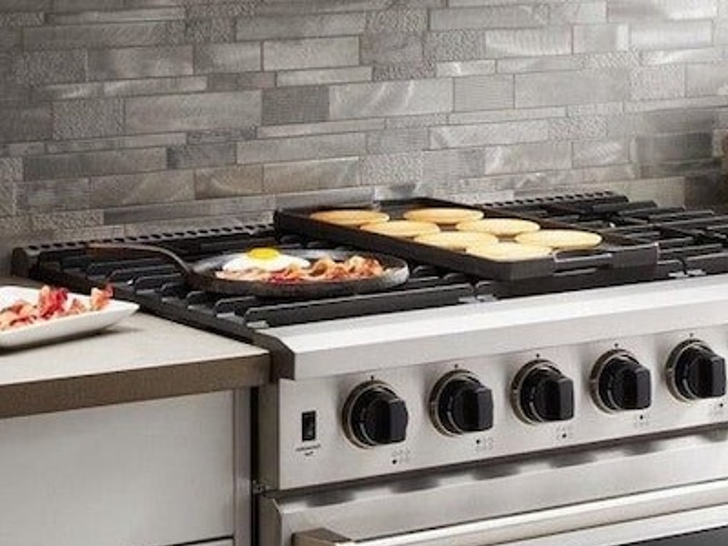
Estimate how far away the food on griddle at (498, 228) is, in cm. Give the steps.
Endpoints: (456, 228), (540, 228)
Physical size ≈ 11.3 cm
Size in pixels = 540 - 456 = 84 px
Focal length ≈ 3280 px
Distance = focal length · physical size / size in pixels = 3280 · 11.3 / 84 = 441.2 cm
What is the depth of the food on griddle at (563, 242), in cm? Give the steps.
Endpoints: (515, 240), (602, 240)
Physical size ≈ 11.3 cm
Size in pixels = 602 - 515 = 87 px
Distance = focal length · physical size / size in pixels = 3280 · 11.3 / 87 = 426.0 cm
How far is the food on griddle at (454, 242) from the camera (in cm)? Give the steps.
Endpoints: (418, 238), (499, 243)
Physical size ≈ 10.6 cm
Size in pixels = √((499 - 418)² + (243 - 238)²) = 81 px
Distance = focal length · physical size / size in pixels = 3280 · 10.6 / 81 = 429.2 cm
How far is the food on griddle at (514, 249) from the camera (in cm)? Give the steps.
Endpoints: (466, 248), (552, 254)
Physical size ≈ 10.8 cm
Size in pixels = √((552 - 466)² + (254 - 248)²) = 86 px
Distance = focal length · physical size / size in pixels = 3280 · 10.8 / 86 = 411.9 cm
